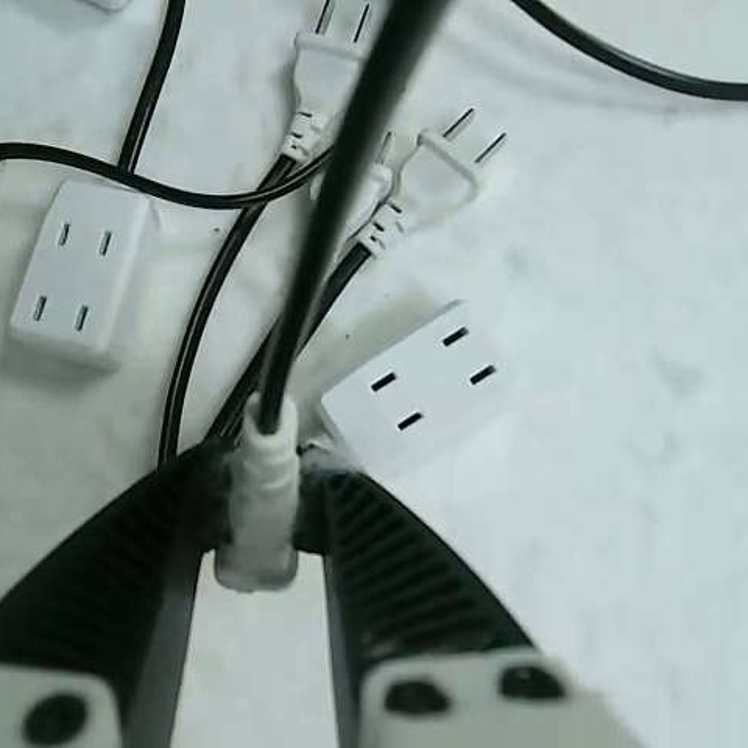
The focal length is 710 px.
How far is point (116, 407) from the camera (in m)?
0.20
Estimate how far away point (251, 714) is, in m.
0.18
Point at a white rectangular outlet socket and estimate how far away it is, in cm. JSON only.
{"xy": [441, 381], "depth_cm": 17.7}
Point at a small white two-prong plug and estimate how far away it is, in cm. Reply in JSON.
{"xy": [441, 178], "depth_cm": 20.5}
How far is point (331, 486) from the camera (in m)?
0.12
